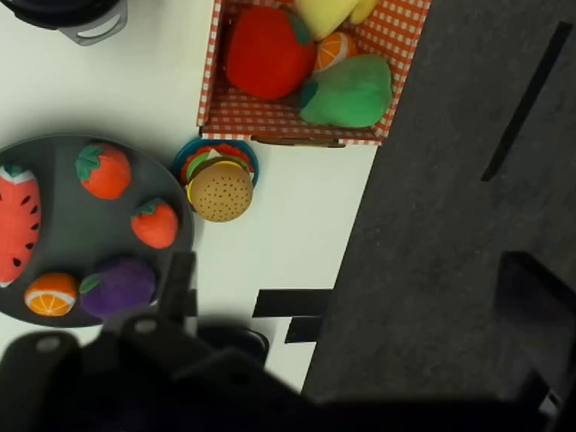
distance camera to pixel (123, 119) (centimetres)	54
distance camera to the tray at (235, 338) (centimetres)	74
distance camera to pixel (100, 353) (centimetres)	11
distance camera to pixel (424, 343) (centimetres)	214
